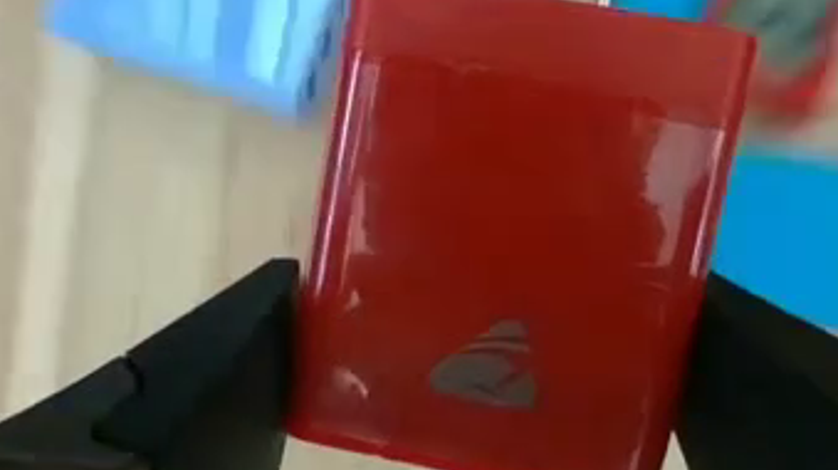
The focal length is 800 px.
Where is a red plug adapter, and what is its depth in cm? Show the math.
Pixel: (515, 231)
Edges: (323, 194), (705, 275)
Size in the image = √((705 - 323)² + (275 - 194)²) = 390 px
Real size ≈ 4.4 cm
Depth = focal length × real size / size in the image = 800 × 4.4 / 390 = 9.0 cm
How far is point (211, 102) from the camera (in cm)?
19.7
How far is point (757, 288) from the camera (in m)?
0.175
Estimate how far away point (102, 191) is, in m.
0.196
